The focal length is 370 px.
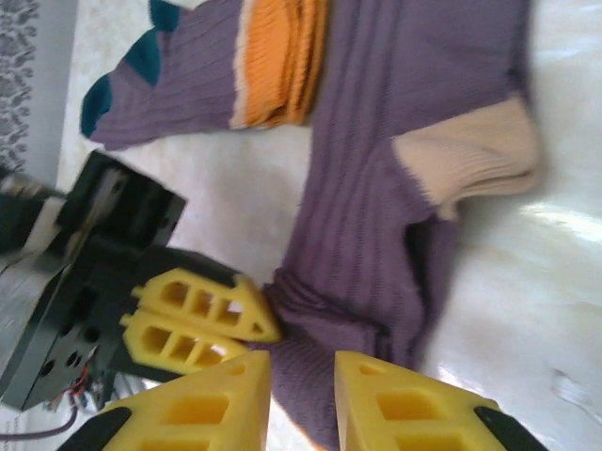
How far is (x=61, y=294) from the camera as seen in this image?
0.137 metres

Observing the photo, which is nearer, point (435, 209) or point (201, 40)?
point (435, 209)

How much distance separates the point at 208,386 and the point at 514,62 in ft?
0.436

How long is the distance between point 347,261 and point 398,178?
4.4 cm

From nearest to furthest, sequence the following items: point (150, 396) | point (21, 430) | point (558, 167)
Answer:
point (150, 396) < point (558, 167) < point (21, 430)

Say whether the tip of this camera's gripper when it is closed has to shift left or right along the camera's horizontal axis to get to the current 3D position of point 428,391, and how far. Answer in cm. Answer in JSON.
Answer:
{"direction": "right", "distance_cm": 2.4}

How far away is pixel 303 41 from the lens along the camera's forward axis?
16.8 cm

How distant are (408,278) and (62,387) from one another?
0.147 metres

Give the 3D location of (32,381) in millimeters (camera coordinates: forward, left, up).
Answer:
(133, 98, -55)

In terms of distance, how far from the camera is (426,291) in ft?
0.456

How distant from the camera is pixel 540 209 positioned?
11.6 centimetres

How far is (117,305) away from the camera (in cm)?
14.3

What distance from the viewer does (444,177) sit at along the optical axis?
0.400 feet

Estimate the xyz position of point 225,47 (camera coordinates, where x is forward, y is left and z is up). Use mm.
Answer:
(223, 46, 110)

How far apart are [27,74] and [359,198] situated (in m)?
0.630

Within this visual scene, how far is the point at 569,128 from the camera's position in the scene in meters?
0.111

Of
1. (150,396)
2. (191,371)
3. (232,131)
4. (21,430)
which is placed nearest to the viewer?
(150,396)

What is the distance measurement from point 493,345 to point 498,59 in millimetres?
97

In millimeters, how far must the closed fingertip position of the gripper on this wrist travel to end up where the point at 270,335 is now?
71

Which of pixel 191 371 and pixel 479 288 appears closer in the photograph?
pixel 479 288

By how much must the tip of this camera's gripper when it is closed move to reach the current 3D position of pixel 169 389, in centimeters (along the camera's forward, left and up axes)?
(-2.3, 2.6, 0.5)

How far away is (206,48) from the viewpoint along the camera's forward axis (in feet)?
0.783

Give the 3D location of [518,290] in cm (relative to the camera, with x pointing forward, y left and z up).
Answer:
(12.0, -7.1, -2.0)

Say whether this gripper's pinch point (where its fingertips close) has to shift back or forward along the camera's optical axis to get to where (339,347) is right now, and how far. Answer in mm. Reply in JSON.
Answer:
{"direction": "forward", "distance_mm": 57}

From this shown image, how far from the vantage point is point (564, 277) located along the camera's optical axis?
0.365 feet

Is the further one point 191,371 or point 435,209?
point 191,371

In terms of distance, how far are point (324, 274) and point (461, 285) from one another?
60mm
